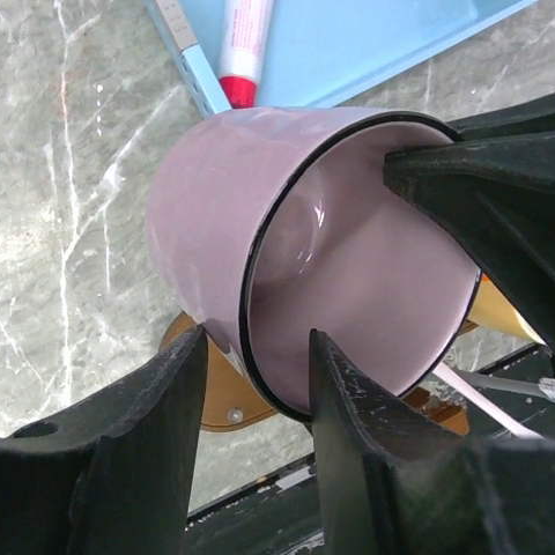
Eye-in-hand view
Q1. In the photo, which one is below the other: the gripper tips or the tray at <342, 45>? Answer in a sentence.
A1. The gripper tips appear below the tray at <342, 45> in the photo.

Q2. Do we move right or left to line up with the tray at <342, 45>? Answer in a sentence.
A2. From the hand's current position, the tray at <342, 45> is to the right.

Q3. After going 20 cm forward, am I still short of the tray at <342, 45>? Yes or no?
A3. yes

